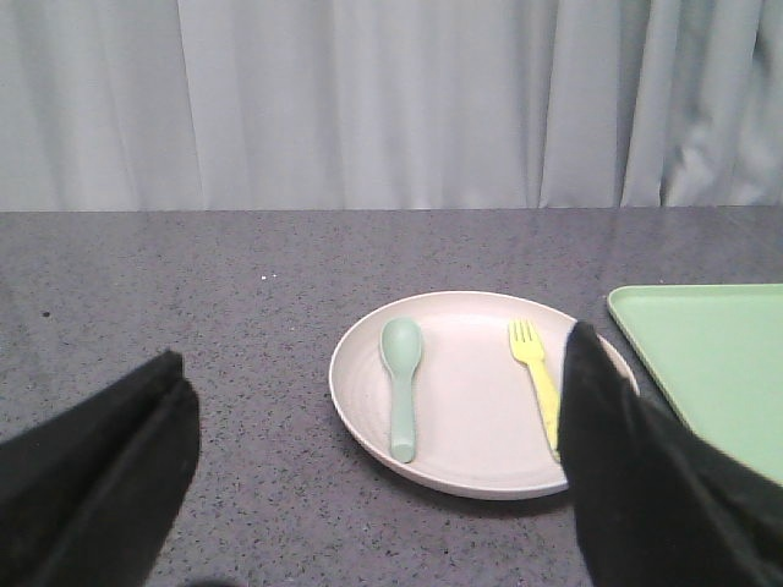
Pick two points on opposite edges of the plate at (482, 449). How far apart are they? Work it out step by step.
Real size ≈ 15.6 cm
Edge pixels: (331, 386), (535, 398)
Size in pixels = √((535 − 331)² + (398 − 386)²) = 204 px
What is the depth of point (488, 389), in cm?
46.7
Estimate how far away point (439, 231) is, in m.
0.725
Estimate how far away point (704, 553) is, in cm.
7.1
